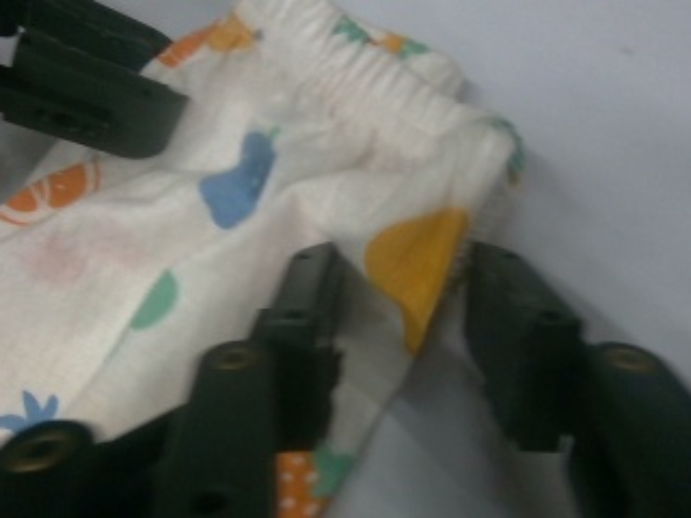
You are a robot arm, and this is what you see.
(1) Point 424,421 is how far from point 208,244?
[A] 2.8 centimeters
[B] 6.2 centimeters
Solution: B
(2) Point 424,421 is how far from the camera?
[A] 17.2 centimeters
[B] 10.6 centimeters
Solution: B
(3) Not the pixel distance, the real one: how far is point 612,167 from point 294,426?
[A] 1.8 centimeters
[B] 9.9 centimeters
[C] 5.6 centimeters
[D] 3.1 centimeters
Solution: B
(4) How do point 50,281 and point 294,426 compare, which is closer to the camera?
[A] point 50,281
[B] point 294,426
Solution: B
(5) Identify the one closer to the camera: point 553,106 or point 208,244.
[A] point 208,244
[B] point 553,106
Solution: A
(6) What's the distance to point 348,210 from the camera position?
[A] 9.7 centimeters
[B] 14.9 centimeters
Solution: A
